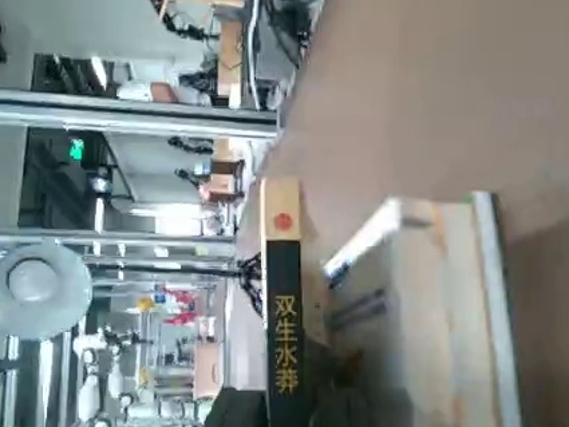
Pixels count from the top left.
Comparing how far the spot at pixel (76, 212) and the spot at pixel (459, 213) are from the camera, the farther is the spot at pixel (76, 212).
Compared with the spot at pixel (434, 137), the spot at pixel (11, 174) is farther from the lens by 187 inches.
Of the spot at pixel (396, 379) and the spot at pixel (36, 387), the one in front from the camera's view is the spot at pixel (396, 379).
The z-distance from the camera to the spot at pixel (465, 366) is 7 inches.
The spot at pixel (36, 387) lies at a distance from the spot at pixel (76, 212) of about 77 inches.
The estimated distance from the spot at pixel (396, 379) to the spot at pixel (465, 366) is 1 inch.
